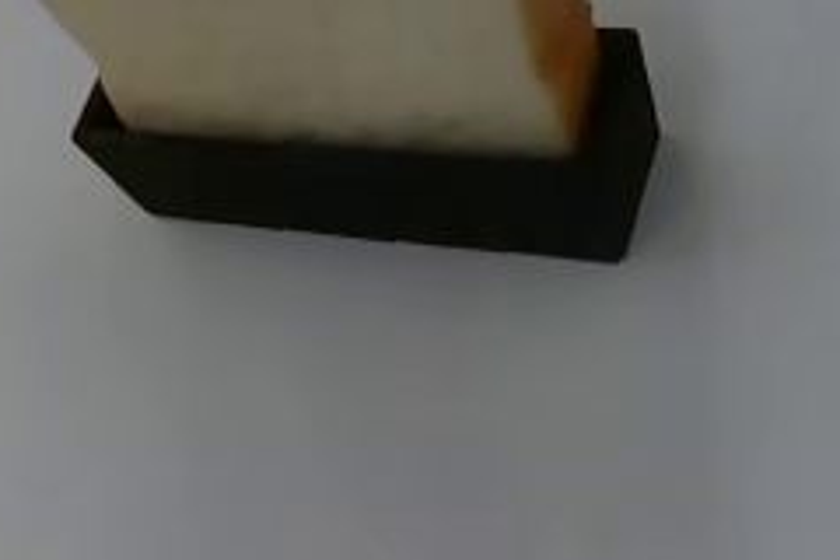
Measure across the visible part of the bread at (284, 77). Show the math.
Real span ≈ 15.9 cm
Edge pixels: (103, 77), (593, 77)
Span in the image = 593 - 103 = 490 px
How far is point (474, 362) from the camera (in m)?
0.345
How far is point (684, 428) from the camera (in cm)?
31.4
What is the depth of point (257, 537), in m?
0.348
